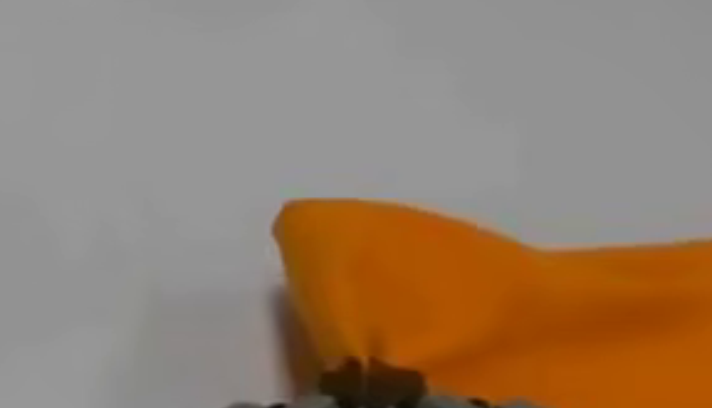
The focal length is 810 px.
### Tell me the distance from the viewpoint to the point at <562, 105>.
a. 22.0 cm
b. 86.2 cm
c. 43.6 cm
c. 43.6 cm

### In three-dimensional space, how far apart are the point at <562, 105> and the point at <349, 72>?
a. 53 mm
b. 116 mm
b. 116 mm

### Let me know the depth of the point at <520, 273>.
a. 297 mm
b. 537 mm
a. 297 mm

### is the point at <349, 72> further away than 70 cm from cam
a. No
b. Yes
a. No

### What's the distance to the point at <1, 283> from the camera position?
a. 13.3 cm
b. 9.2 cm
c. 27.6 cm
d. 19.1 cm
c. 27.6 cm

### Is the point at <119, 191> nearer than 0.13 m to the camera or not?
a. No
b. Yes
a. No

